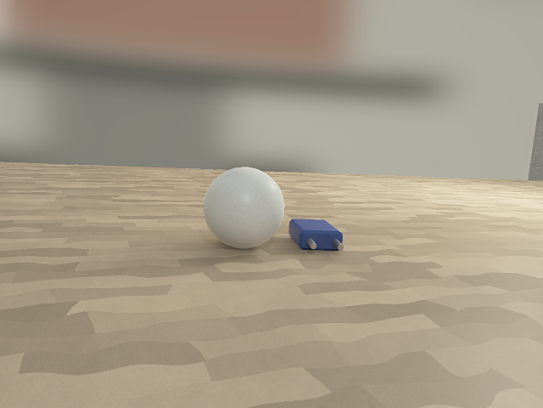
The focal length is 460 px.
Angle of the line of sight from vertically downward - 82°
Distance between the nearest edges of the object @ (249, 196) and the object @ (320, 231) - 1.6 centimeters
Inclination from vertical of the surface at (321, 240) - 0°
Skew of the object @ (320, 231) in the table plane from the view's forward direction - 8°
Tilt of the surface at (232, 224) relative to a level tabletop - 75°
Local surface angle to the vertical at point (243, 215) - 1°
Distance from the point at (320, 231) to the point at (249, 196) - 6.5 centimeters
